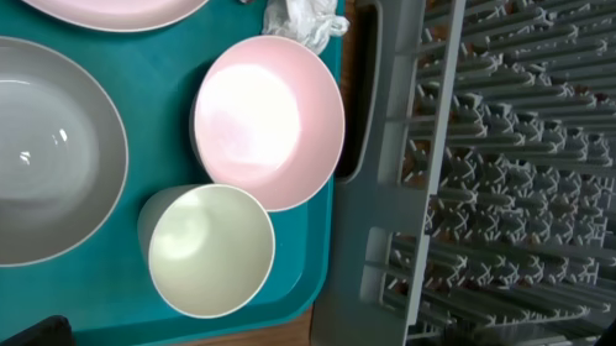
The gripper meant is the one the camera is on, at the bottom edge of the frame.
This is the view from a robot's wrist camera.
is the gripper right of the small white cup at <205, 226>
Return JSON.
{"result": true}
What is the projected distance from the fingertips to the small white cup at <205, 226> along the approach direction in m? Return JSON.
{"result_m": 0.191}
How much approach distance remains between the fingertips and the pale pink bowl at <269, 110> in m? Return JSON.
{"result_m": 0.250}
